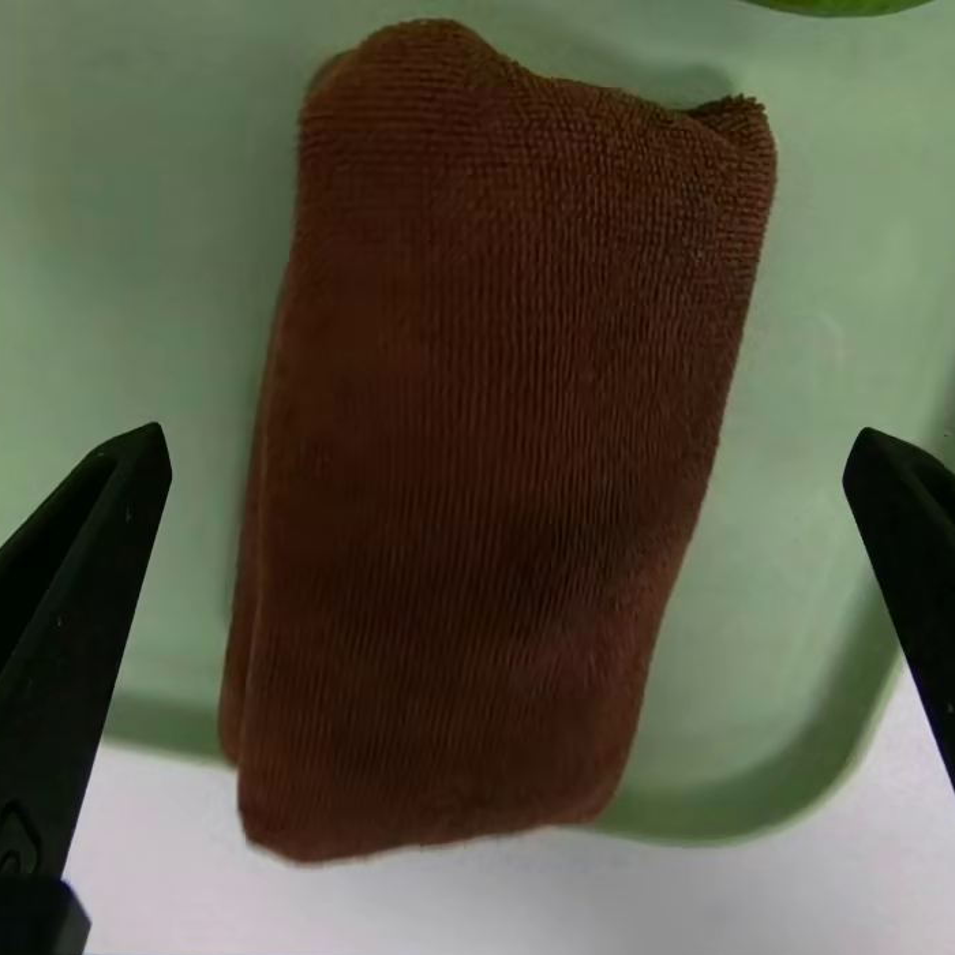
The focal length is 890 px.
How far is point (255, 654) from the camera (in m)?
0.153
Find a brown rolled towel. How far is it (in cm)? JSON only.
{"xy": [489, 449], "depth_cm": 12.7}
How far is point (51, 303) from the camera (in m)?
0.176
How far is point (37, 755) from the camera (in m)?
0.086
